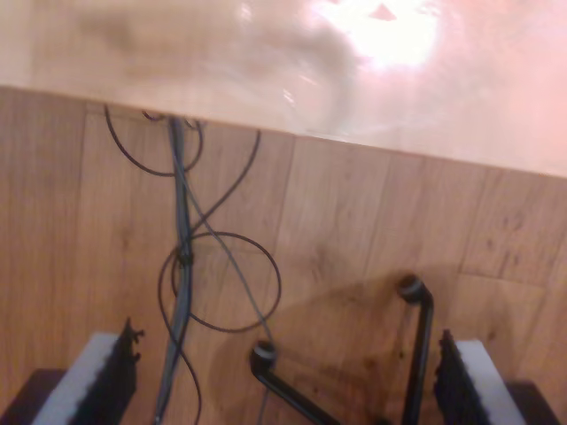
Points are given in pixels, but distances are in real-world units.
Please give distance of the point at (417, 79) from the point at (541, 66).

My estimate is 63 mm.

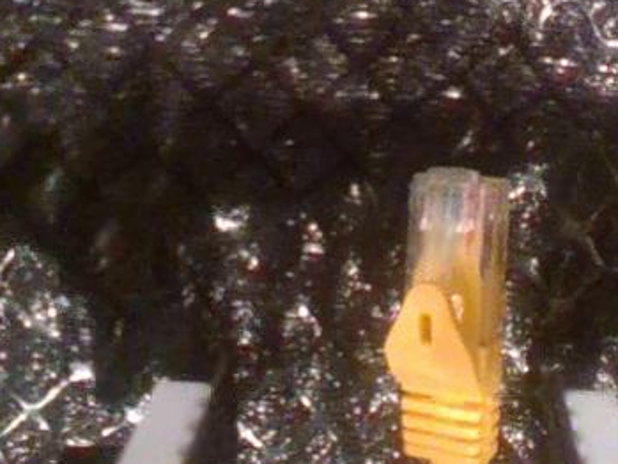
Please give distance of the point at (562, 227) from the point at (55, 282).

My estimate is 65 mm.

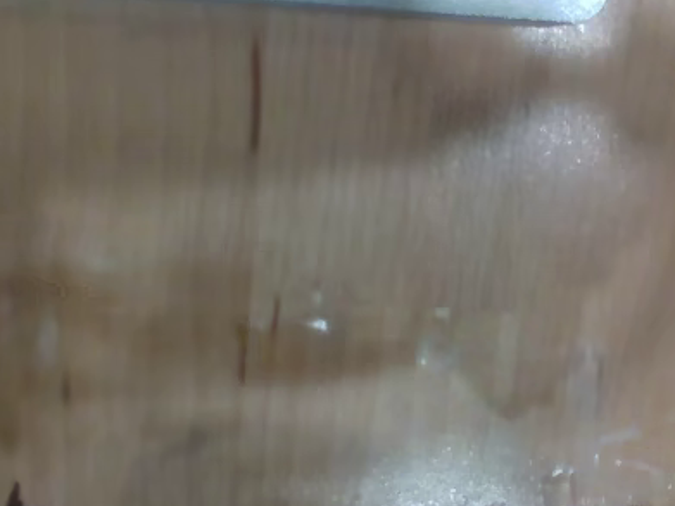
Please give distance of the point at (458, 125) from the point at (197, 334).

My estimate is 53 mm.

